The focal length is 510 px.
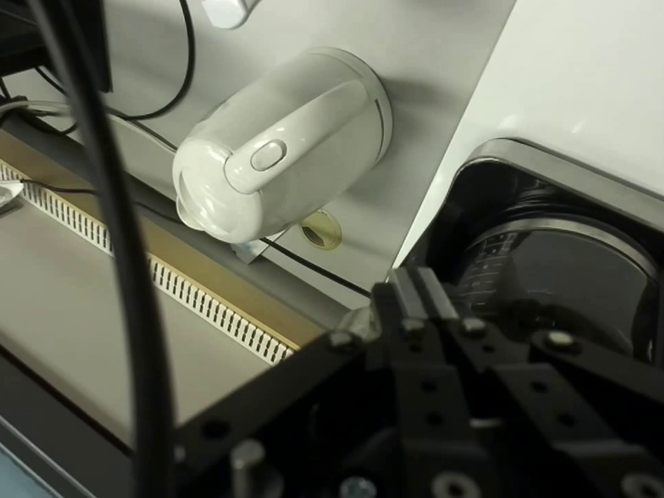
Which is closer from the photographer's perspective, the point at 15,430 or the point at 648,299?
the point at 648,299

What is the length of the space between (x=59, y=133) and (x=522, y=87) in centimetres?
81.5

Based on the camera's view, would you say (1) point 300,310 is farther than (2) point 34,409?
Yes

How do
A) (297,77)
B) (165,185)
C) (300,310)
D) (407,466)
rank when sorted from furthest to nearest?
(165,185), (300,310), (297,77), (407,466)

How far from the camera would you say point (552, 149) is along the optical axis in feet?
1.270

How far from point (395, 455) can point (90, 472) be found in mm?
583

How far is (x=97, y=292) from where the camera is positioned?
2.395 ft

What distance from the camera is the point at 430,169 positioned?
0.619 meters

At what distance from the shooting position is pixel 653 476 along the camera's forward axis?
74 millimetres

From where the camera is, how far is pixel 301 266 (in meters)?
0.770

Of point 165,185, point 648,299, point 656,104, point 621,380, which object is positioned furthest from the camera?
point 165,185

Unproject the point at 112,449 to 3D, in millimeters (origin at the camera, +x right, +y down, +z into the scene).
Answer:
(-253, 231, 578)

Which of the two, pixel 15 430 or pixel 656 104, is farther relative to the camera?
pixel 15 430

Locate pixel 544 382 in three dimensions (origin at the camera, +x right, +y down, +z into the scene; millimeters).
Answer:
(42, 26, 101)

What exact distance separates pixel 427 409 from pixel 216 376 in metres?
0.618

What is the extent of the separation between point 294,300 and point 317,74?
33.8 centimetres

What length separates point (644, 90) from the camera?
13.72 inches

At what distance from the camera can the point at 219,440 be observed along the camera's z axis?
88 mm

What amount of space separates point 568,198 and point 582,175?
2.8 cm

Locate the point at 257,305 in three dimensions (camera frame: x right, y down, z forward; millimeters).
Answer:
(-102, 77, 694)

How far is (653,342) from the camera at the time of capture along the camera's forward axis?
0.915 feet

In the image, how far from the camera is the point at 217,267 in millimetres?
733

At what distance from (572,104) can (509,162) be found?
0.066 meters
